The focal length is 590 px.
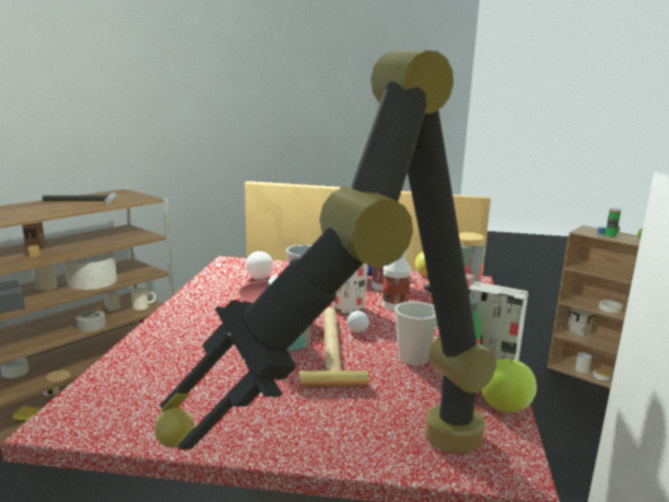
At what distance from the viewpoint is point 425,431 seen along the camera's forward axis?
826 mm

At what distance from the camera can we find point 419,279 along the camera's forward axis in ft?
4.858

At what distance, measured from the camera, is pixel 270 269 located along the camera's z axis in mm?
1427

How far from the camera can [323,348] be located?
1.095 meters

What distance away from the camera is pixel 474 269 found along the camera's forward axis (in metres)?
1.361

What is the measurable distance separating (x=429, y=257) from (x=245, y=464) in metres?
0.357

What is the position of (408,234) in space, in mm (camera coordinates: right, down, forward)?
(67, -15, 535)

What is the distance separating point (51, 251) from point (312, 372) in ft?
6.089

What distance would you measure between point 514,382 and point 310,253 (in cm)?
46.3

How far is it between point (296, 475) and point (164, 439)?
0.207 meters

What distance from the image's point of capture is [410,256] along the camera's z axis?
1.835m

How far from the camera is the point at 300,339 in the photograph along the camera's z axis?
1.074 m

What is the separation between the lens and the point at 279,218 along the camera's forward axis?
1.866 meters

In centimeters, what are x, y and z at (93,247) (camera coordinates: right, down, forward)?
(-99.2, -1.2, 249.5)

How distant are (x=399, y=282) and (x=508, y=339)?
351 mm

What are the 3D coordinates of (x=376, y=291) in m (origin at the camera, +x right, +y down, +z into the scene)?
(0.100, 0.096, 1.390)

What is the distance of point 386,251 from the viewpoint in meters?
0.529
